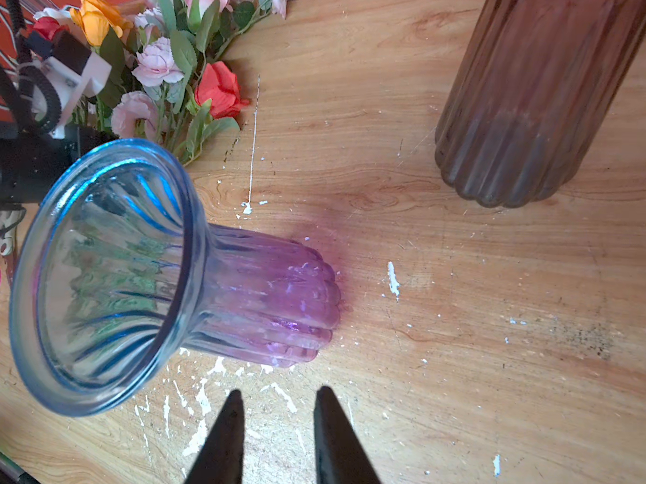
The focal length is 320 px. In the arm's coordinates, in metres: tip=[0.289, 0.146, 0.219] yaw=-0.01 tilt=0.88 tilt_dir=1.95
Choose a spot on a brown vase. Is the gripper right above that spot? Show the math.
Brown vase: pixel (548, 73)
Where the gripper would land: (380, 366)
Gap right in the image ≈ 0.110 m
Gap up in the image ≈ 0.133 m
Image right, in the arm's axes = (cos(yaw), sin(yaw)) = (cos(-0.01), sin(-0.01)) = (1.000, -0.010)
Image up, in the arm's axes = (-sin(yaw), cos(yaw)) = (0.010, 1.000)
Move = gap right × image right + gap up × image up = 0.110 × (1.000, -0.010) + 0.133 × (0.010, 1.000) = (0.111, 0.132) m
Target = tip + move = (0.289, 0.146) + (0.111, 0.132) = (0.400, 0.278) m
Distance to move = √(0.111² + 0.132²) = 0.172 m
Lined up (within 0.02 m)? 0.172 ≥ 0.02, so no
